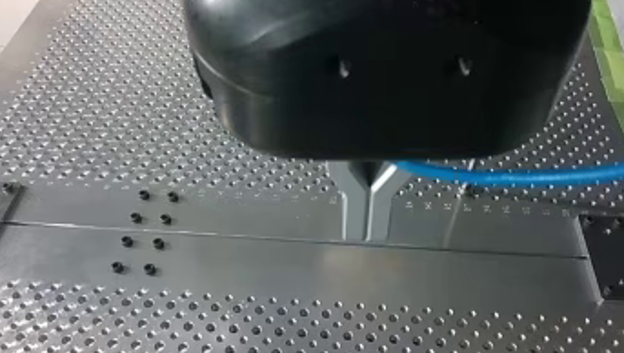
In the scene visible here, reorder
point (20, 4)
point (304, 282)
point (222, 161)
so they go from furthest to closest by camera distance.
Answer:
point (20, 4), point (222, 161), point (304, 282)

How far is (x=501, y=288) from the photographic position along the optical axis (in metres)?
0.505

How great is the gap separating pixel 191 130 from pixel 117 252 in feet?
0.590

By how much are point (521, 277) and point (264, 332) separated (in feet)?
0.803

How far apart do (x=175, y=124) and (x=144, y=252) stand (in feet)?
0.599

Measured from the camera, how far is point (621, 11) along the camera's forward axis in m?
0.832

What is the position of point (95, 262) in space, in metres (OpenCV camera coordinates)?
(-0.204, 0.082, 0.524)

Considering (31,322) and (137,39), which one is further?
(137,39)

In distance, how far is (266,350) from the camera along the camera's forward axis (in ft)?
1.520

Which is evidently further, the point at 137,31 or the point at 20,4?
the point at 20,4

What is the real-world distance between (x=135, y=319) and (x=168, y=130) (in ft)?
0.805

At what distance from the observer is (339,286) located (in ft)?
1.661

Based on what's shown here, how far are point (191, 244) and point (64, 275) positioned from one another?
118 mm

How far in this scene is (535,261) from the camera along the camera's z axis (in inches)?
20.73

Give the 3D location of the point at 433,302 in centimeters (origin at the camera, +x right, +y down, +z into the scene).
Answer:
(11.1, 11.5, 49.5)

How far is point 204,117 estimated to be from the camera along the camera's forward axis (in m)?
0.668

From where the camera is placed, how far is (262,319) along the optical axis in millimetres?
483

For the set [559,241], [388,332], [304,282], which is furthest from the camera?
[559,241]

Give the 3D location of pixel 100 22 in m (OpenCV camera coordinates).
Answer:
(-0.297, -0.215, 0.801)

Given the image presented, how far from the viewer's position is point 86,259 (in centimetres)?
52.8

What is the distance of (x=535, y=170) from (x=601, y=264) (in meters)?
0.136

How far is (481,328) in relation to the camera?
0.477m

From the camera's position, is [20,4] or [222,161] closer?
[222,161]
